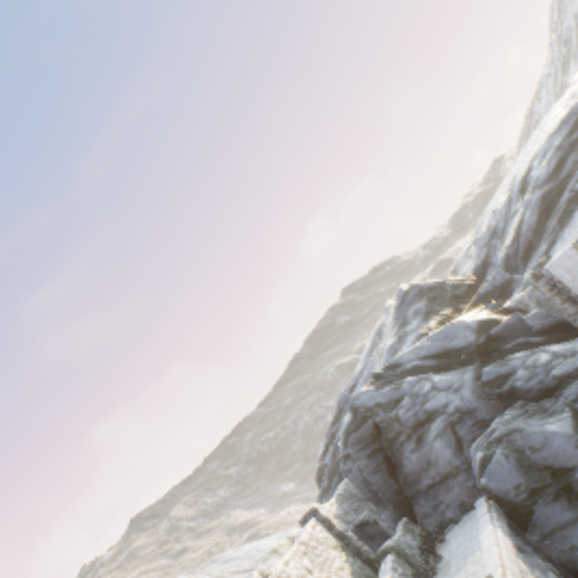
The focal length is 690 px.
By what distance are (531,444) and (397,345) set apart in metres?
9.82

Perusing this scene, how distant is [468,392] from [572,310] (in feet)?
10.9

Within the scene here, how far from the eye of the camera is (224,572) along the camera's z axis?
85.8 feet

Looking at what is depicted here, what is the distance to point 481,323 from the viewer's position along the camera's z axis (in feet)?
73.9

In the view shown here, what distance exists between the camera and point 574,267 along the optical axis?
18135 mm

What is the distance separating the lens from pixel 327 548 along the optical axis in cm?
1745

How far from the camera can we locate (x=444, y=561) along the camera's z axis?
17.2m

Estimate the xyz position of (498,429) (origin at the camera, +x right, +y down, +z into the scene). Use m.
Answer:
(5.27, 3.80, 18.75)

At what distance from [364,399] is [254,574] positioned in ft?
35.0

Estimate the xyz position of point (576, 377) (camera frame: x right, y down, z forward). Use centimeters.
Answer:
(712, 245, 1894)

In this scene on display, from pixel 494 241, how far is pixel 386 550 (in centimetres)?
1750

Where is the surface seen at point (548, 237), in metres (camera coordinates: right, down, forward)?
(9.02, -1.57, 27.39)

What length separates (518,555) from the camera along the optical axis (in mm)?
15014

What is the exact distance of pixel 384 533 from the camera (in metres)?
20.7

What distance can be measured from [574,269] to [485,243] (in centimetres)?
1457

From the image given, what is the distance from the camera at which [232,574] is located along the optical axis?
25547mm

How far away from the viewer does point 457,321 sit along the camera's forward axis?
23115 millimetres
